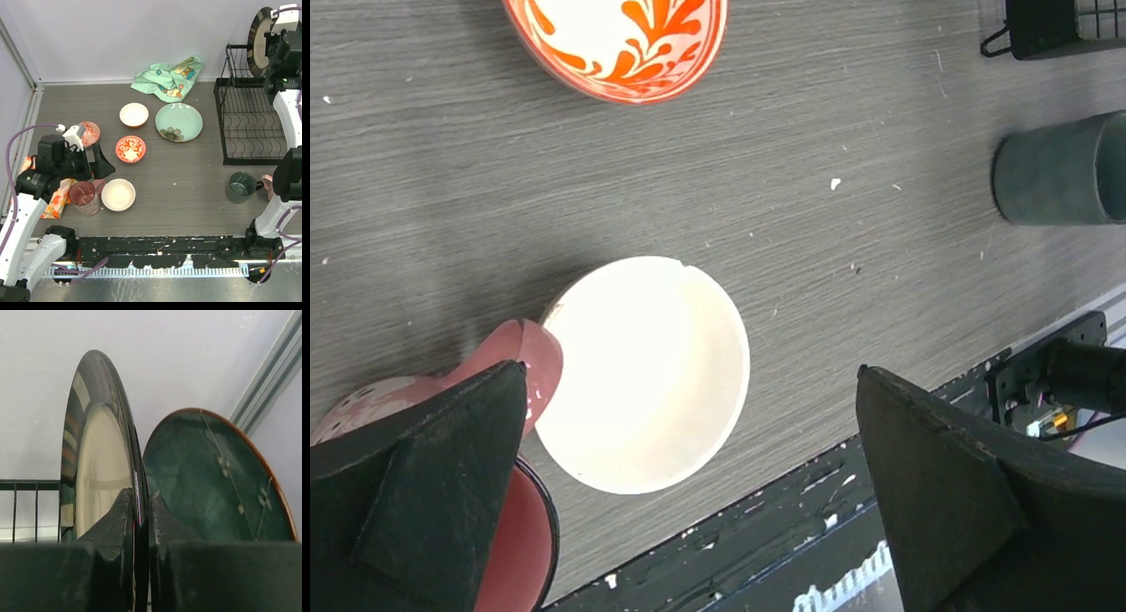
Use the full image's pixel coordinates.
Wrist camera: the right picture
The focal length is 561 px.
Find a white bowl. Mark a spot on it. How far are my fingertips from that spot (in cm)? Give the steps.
Where the fingertips would meet: pixel (689, 372), depth ≈ 14.9 cm
White bowl: pixel (644, 372), depth ≈ 32.5 cm
Ahead = object depth - fingertip depth = 32.5 - 14.9 = 17.6 cm
Right of the fingertips ≈ -2.9 cm
Down from the fingertips ≈ 2.2 cm
Total distance = √(ahead² + right² + down²) = √(17.6² + (-2.9)² + 2.2²) = 18.0 cm
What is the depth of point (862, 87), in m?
0.41
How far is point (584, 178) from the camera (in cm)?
31.1
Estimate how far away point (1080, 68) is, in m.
0.55
